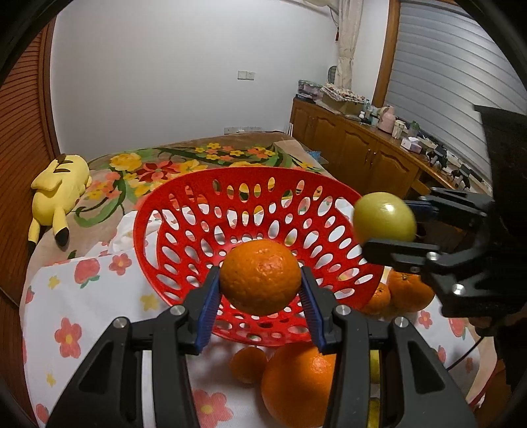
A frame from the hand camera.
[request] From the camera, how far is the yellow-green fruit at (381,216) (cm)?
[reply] 11.8 cm
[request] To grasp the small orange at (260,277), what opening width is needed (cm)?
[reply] 4.2 cm
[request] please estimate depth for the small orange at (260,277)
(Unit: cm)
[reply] 9.3 cm
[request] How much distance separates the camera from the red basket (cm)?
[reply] 24.6 cm
